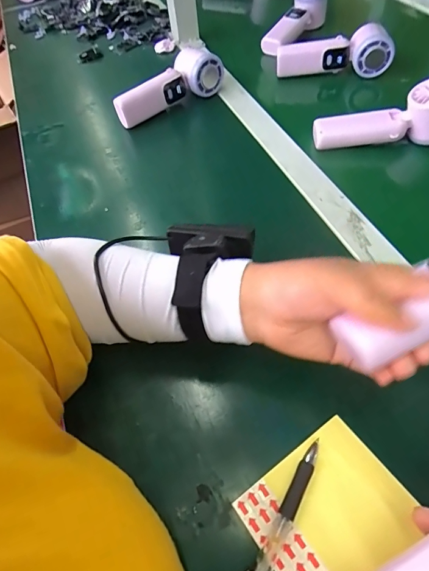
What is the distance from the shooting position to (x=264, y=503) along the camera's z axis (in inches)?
10.08

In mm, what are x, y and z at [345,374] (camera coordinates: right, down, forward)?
(124, 84, 355)

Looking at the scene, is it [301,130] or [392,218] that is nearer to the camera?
[392,218]

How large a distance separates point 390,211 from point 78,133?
479 mm

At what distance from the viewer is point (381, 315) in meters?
0.203

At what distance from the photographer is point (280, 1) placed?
813 mm

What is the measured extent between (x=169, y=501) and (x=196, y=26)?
71.7 centimetres

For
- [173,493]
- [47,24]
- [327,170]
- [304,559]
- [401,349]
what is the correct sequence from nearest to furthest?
[401,349], [304,559], [173,493], [327,170], [47,24]

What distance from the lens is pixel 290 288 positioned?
23.4 cm

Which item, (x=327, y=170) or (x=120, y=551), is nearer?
(x=120, y=551)

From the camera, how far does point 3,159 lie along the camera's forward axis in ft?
3.235

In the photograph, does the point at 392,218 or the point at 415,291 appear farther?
the point at 392,218

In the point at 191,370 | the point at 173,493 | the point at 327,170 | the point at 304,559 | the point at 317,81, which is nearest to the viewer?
the point at 304,559

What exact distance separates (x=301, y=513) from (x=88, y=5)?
0.985m

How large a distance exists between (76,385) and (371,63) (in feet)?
1.917

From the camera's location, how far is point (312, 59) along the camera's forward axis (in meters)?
0.559

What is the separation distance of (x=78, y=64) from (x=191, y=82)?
0.877 ft

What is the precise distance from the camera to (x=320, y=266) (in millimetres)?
229

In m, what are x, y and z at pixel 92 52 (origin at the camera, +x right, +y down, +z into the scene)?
(-0.219, -0.420, 0.673)

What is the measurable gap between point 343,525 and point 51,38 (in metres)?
0.970

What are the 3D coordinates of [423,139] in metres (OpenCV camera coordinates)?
(0.255, -0.179, 0.457)

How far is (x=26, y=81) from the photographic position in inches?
29.08

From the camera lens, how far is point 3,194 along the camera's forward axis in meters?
1.096
